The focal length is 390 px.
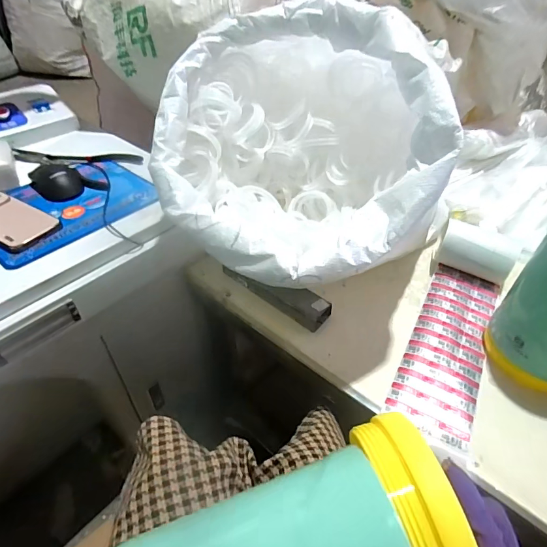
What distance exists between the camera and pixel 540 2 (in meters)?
0.666

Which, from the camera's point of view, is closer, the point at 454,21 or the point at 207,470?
the point at 207,470

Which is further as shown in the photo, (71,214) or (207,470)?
(71,214)

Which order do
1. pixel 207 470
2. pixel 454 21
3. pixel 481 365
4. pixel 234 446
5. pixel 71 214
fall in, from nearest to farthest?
pixel 207 470 → pixel 234 446 → pixel 481 365 → pixel 71 214 → pixel 454 21

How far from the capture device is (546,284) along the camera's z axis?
0.465m

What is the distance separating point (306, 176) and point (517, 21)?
0.503m

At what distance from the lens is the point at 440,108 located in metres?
0.402

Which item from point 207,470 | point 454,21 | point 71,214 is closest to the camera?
point 207,470

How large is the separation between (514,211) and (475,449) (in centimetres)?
49.6

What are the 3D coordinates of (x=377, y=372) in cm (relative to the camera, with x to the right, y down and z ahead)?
(14.5, 13.7, 54.1)

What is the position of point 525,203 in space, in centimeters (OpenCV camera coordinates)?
(50.3, -14.0, 75.7)

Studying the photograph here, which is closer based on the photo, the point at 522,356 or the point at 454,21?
the point at 522,356

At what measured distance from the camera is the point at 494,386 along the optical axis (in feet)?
1.705

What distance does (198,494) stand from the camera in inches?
15.46

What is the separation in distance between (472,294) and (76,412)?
0.980m

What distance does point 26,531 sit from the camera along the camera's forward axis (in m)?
0.953

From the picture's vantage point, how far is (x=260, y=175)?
615 millimetres

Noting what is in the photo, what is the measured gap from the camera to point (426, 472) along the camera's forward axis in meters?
0.247

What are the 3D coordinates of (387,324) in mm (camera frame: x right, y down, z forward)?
(178, 79, 604)

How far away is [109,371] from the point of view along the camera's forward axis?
692 millimetres

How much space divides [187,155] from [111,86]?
91.6cm

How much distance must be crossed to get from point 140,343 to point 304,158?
43.4cm

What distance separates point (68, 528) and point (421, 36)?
1359 mm
